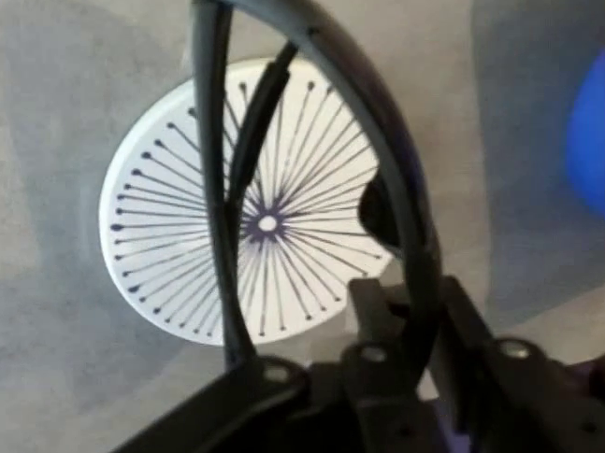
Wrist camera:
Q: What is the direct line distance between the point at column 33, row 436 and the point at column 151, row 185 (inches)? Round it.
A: It's about 5 in.
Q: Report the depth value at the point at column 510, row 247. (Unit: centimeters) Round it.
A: Estimated at 28 cm.
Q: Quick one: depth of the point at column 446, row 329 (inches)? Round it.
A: It's 6 in away.
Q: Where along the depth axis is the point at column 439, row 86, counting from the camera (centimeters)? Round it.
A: Depth: 23 cm.
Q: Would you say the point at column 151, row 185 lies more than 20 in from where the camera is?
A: No
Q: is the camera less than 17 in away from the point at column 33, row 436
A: Yes
